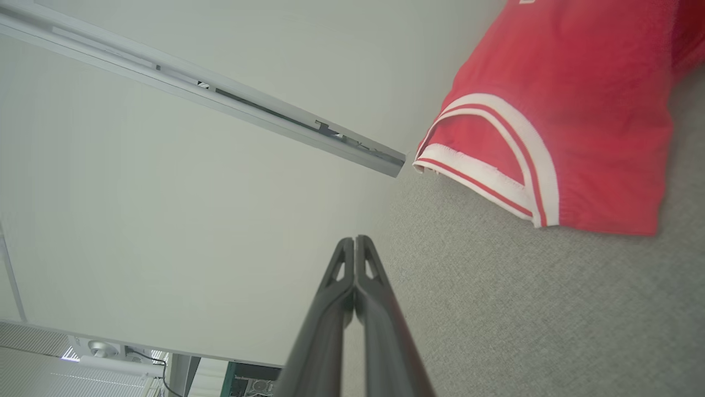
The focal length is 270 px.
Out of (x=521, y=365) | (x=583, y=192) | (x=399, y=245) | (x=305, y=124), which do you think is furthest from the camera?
(x=305, y=124)

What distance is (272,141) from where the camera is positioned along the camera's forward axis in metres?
0.70

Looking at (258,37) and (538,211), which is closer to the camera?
(538,211)

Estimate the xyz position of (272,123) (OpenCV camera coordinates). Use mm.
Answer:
(-201, -246, 678)

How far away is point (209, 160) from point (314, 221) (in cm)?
33.0

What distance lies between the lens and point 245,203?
784 mm

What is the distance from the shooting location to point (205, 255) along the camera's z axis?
0.86 metres

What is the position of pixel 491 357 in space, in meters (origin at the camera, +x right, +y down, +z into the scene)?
(0.100, 0.098, 0.193)

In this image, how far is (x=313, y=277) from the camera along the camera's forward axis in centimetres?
94.0

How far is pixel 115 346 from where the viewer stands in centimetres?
115.3

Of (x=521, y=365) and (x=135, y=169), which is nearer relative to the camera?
(x=521, y=365)

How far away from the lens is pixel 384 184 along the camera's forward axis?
78.6 cm

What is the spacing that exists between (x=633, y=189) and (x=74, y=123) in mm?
992

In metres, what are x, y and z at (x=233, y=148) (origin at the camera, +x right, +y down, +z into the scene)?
(-0.310, -0.191, 0.702)

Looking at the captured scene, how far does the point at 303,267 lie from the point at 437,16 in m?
0.78

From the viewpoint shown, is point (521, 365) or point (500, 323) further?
point (500, 323)

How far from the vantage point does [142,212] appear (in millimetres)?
768

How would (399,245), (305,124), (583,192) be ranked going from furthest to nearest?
1. (305,124)
2. (399,245)
3. (583,192)

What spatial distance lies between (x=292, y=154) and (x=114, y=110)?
0.43 m

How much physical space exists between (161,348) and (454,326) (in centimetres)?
126.3

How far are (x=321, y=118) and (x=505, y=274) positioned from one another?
60.0cm

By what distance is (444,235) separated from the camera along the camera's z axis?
277 mm

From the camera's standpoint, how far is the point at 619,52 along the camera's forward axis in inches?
4.93
